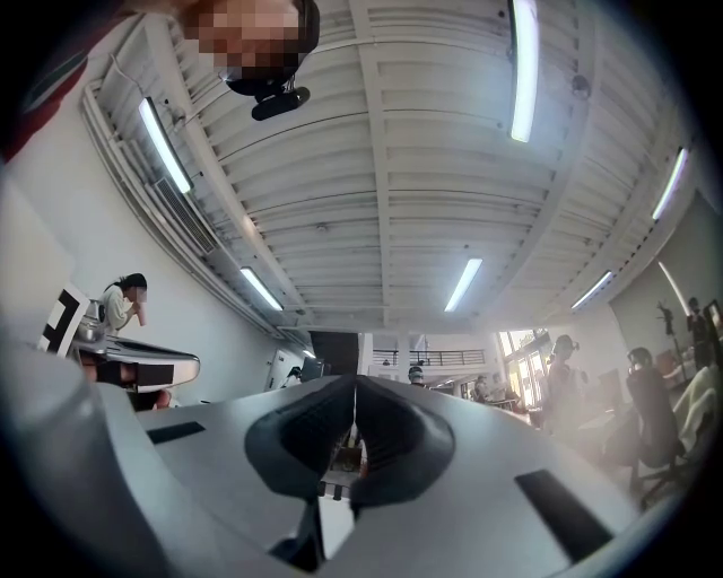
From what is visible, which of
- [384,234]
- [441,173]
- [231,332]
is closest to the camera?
[441,173]

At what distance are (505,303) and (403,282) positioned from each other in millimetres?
2156

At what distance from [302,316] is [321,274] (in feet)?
4.96

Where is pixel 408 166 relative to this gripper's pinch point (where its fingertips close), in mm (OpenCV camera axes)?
(423, -1132, 1133)

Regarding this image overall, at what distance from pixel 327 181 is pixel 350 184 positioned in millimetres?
225

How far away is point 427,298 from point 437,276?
0.58m

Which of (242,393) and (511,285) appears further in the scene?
(242,393)

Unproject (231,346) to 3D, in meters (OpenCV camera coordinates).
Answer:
(-2.665, 1.118, 2.949)

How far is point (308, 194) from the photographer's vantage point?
1.53 meters

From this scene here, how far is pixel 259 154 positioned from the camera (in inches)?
46.29

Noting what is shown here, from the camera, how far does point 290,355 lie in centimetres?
502.2

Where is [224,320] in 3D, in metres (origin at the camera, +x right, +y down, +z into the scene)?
(-2.691, 0.556, 2.840)

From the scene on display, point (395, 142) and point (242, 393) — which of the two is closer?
point (395, 142)

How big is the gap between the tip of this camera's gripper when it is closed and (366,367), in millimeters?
4217

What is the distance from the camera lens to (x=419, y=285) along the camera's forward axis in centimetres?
251.8

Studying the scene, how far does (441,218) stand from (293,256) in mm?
1918

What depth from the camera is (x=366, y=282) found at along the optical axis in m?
2.59

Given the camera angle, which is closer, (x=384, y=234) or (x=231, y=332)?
(x=384, y=234)

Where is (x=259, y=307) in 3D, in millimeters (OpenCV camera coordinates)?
(-2243, 348, 3472)

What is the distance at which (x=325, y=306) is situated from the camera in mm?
3085

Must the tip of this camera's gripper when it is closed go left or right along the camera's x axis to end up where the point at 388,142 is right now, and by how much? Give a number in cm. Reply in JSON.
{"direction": "right", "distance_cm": 23.3}

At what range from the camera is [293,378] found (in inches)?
97.04

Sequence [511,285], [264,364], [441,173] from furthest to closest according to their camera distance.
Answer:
1. [264,364]
2. [511,285]
3. [441,173]

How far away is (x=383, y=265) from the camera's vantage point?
2.09 m

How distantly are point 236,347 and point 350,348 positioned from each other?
256.3 centimetres

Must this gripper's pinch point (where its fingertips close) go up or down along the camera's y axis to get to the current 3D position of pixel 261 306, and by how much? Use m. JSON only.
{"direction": "down", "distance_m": 0.263}

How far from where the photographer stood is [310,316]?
3.56m
